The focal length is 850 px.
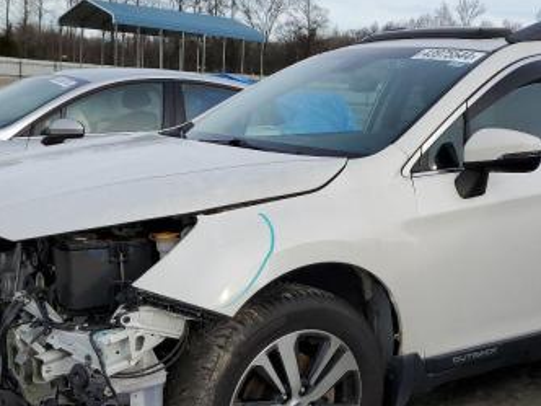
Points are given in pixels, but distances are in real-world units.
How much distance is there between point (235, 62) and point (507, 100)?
159 ft

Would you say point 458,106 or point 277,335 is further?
point 458,106

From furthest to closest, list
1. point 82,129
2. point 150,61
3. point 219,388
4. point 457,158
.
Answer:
point 150,61 > point 82,129 > point 457,158 > point 219,388

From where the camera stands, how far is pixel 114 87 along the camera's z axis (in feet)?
23.2

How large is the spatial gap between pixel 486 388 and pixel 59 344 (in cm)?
254

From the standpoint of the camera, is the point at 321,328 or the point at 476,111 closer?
the point at 321,328

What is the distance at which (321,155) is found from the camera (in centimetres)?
344

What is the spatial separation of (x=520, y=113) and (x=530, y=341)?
3.40 feet

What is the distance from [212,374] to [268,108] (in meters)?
1.72

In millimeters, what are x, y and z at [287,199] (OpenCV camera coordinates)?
(63, -11, 3082)

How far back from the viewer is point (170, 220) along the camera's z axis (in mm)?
3059

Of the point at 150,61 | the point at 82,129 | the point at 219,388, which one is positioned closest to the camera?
the point at 219,388

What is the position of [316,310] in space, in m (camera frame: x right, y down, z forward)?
(0.17, 0.38, 3.03)

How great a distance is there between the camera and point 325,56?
15.3 ft

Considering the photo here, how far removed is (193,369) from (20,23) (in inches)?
2615

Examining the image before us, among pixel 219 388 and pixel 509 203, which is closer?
pixel 219 388

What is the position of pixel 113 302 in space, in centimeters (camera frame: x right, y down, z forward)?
(-53, 34, 295)

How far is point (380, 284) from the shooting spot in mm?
3302

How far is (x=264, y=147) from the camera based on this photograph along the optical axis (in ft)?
12.1

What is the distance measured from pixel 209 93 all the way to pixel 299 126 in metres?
3.59

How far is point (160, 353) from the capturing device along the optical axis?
9.68 feet

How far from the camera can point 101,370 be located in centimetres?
276

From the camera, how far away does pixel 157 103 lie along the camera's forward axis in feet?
23.5
